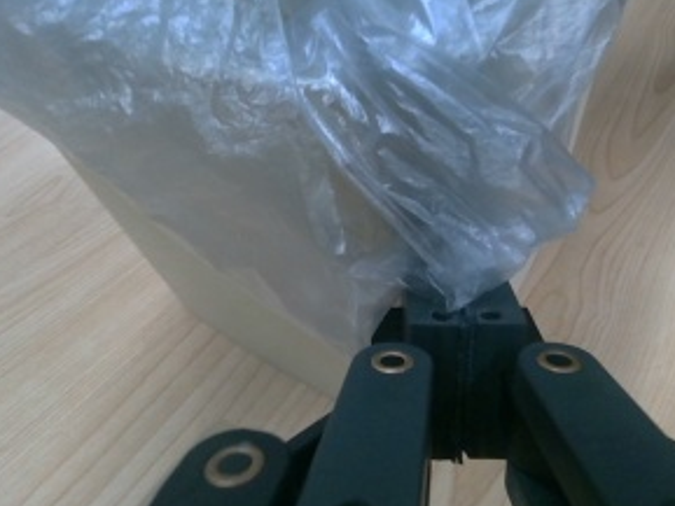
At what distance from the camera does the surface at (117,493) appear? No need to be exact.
0.19 m

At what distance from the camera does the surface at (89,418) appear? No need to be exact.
0.21 m

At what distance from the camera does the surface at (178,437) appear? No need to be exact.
0.20 m

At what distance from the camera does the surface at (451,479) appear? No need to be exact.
0.17 m

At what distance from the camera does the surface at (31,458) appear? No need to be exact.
0.20 m

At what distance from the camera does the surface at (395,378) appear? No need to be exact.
0.07 m

